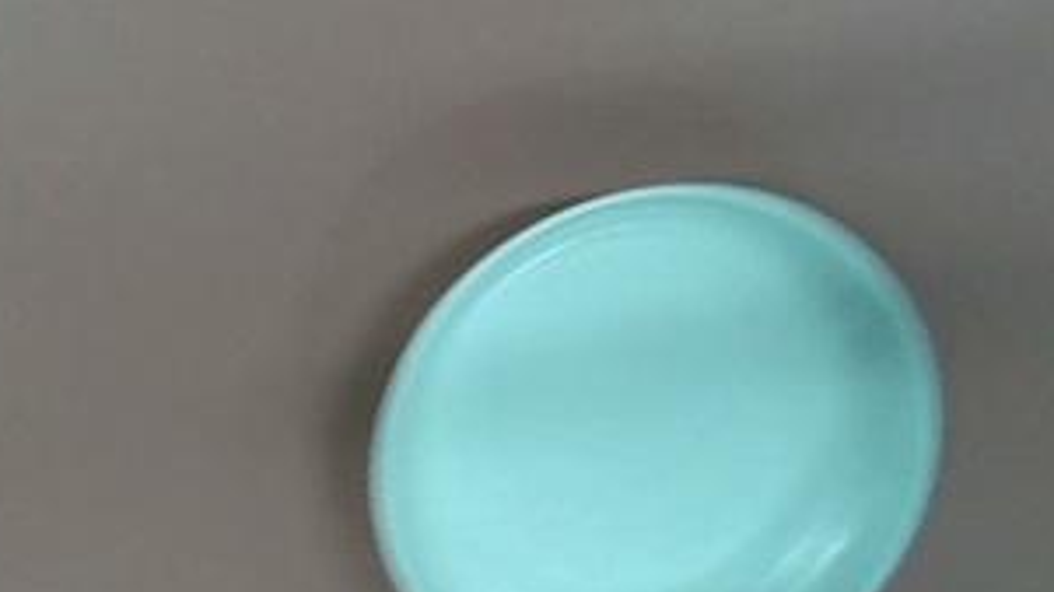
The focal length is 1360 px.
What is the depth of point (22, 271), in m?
0.459
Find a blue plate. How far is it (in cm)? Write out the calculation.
Pixel: (656, 450)
Opposite edges: (372, 450), (936, 450)
Size in the image = 936 - 372 = 564 px
Physical size ≈ 19.9 cm
Distance from the camera = focal length * physical size / size in the image = 1360 * 19.9 / 564 = 48.0 cm
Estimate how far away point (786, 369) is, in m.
0.486
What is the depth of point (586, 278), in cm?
47.0
